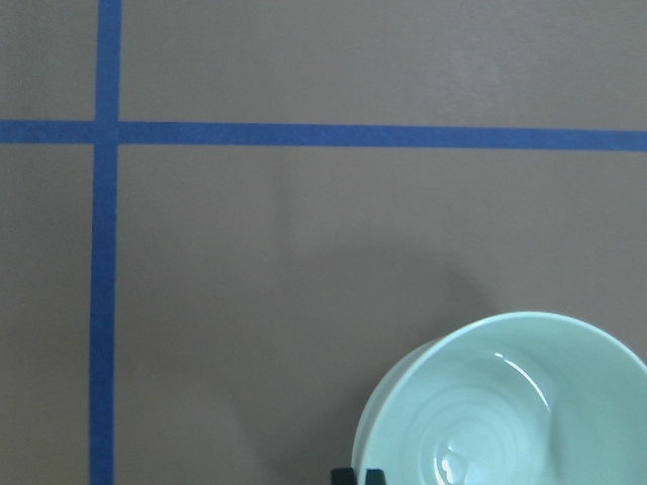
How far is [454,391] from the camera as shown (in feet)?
0.651

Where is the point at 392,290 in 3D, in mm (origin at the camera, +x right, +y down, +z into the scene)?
(30, 20, 204)

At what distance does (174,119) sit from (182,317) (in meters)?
0.084

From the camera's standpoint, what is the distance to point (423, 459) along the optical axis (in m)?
0.197

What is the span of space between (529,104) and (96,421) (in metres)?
0.232

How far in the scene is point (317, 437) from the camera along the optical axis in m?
0.198

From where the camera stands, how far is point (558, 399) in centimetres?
19.8

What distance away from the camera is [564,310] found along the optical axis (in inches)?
8.30

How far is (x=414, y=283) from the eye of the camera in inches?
8.08

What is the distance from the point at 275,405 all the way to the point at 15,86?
0.567 feet

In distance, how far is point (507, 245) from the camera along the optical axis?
21.0 cm

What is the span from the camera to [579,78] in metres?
0.217

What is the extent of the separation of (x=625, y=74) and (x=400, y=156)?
116 millimetres

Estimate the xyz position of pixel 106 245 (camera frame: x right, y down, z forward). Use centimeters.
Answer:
(-9.0, 0.0, 19.5)

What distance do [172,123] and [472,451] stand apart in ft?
0.620

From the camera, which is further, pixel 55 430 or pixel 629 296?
pixel 629 296

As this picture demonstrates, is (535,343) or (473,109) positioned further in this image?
(473,109)

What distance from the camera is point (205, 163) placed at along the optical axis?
0.201m

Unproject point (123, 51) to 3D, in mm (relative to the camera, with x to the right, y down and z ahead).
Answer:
(-86, -83, 201)

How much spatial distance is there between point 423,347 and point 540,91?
5.05 inches
